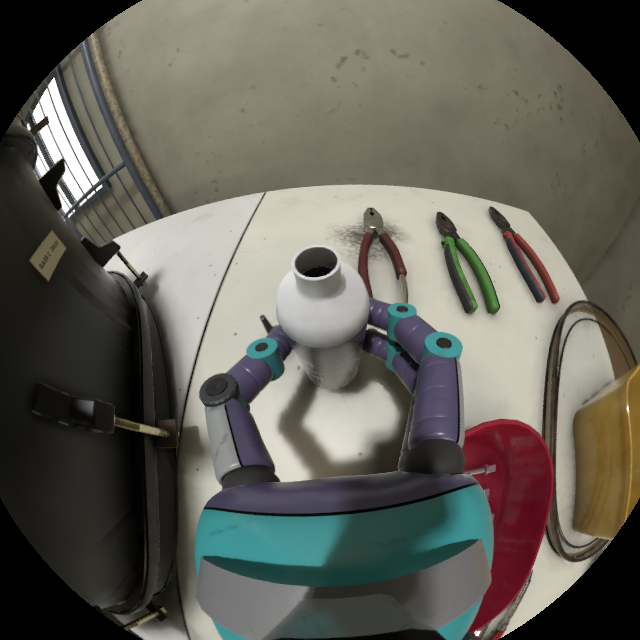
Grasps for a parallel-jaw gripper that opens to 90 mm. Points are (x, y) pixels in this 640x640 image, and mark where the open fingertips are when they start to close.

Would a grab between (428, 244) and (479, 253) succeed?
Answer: Yes

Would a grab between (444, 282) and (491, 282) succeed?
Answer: Yes

